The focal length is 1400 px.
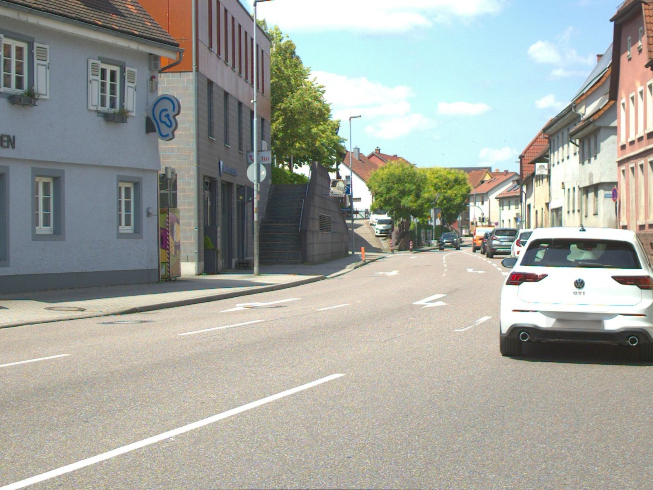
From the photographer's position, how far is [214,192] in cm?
4166

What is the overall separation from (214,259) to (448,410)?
30438mm

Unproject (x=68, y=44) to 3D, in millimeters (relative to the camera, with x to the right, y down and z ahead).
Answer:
(-5535, -4277, 29948)

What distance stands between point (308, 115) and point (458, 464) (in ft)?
186

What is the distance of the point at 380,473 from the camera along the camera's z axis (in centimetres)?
861

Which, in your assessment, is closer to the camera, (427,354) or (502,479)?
(502,479)

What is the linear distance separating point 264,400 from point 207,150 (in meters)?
29.9

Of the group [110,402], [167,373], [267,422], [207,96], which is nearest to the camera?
[267,422]

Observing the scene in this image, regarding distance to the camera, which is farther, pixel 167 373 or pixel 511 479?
pixel 167 373

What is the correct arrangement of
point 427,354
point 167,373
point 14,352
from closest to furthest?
1. point 167,373
2. point 427,354
3. point 14,352

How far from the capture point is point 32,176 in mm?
28945

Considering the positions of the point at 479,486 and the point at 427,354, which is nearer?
the point at 479,486

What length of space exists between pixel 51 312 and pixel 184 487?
1705 cm

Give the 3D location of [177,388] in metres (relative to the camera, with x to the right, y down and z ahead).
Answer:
(-1.36, 1.29, 12.73)

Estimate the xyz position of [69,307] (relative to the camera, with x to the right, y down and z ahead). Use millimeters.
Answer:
(-4732, 1149, 25693)

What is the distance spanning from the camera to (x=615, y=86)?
68442 millimetres

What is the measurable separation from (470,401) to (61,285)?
19.1m

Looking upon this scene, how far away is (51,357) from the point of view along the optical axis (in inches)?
634

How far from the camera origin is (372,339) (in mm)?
18045

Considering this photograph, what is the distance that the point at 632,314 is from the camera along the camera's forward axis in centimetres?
1442

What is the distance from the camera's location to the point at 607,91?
224ft

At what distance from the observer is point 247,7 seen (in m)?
49.1

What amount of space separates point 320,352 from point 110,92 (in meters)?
16.6
